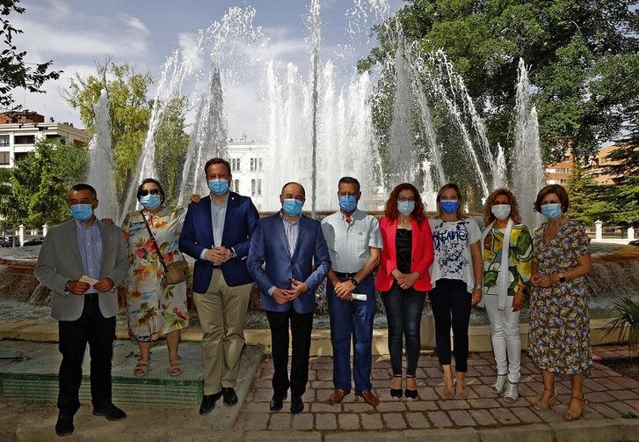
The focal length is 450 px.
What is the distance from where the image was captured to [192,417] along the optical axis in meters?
3.76

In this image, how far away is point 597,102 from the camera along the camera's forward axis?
24.3 m

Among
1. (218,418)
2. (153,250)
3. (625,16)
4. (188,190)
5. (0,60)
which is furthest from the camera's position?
(188,190)

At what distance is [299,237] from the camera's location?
3.97 m

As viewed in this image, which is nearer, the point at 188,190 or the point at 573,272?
the point at 573,272

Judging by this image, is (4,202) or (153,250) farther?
(4,202)

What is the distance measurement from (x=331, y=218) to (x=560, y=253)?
2027mm

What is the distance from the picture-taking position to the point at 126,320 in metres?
6.32

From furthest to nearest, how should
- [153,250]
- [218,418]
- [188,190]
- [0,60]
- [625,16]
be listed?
[188,190] > [625,16] > [0,60] > [153,250] > [218,418]

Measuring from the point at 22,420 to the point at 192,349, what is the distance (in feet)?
5.88

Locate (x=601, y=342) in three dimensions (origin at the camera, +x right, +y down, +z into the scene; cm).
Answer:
(361, 156, 577)

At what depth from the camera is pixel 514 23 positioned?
24.6 metres

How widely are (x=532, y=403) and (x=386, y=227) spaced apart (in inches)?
80.7

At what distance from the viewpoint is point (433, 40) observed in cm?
2555

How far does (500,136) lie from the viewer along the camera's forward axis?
2730cm

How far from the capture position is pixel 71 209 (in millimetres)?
3781

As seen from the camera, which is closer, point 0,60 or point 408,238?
point 408,238

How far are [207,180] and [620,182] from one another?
968 inches

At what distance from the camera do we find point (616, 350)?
553cm

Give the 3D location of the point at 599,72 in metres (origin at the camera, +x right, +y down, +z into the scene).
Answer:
(14.54, -7.68, 23.36)

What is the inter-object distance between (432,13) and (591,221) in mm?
16349

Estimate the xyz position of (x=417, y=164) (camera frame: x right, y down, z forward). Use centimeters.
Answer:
(602, -346, 2753)

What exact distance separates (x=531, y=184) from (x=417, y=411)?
21.0 metres
